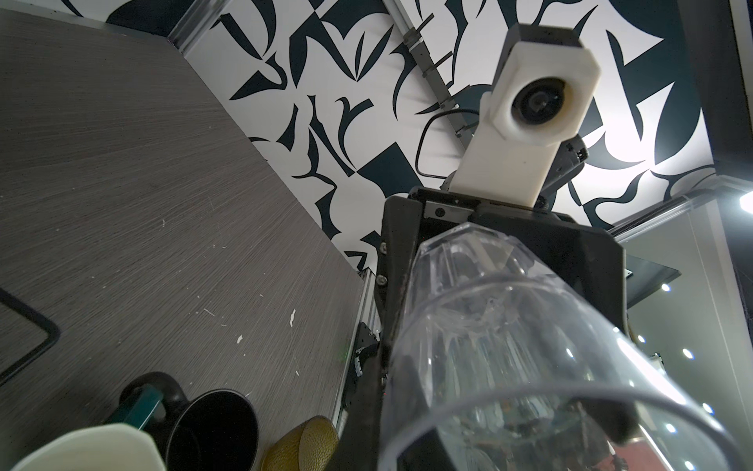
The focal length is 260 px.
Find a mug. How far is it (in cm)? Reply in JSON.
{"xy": [226, 430], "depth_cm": 26.6}
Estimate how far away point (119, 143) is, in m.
0.39
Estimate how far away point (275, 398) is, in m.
0.40
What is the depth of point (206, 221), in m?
0.45
